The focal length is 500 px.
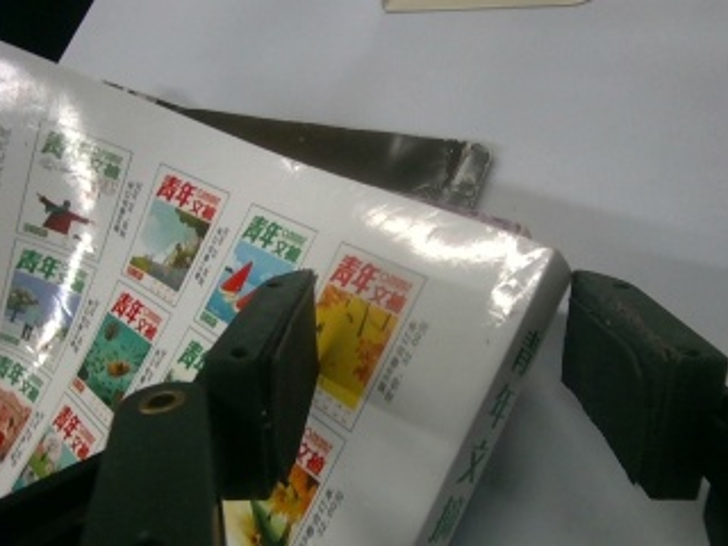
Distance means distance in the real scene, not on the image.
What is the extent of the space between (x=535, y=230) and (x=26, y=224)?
15.2 centimetres

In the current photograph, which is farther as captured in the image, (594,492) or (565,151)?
(565,151)

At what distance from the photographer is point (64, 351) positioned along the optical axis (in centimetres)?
15.1

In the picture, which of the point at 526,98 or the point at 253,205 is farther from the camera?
the point at 526,98

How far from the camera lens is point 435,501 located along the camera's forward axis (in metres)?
0.09

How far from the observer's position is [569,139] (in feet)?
0.44

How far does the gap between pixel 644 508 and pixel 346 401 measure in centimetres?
6.6

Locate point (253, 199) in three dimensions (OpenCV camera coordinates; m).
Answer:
(-0.026, -0.018, 0.122)

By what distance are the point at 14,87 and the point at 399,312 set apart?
5.92 inches

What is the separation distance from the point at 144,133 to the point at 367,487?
116 millimetres

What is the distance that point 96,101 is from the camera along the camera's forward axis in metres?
0.15

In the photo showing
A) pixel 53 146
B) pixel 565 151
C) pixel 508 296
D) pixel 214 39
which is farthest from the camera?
pixel 214 39

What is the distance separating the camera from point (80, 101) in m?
0.16

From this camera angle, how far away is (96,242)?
0.500 ft

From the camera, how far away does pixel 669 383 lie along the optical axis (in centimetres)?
6.3

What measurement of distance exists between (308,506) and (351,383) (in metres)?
0.03

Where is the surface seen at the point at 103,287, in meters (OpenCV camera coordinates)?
(-0.076, 0.004, 0.149)

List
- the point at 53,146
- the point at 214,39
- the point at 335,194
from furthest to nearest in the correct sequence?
the point at 214,39 > the point at 53,146 > the point at 335,194

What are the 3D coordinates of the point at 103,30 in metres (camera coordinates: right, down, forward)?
(-0.178, -0.166, 0.351)

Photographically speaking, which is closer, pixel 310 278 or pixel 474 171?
pixel 310 278

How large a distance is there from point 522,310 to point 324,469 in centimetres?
4.9

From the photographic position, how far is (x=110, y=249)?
5.91 inches

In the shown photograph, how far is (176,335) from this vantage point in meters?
0.13
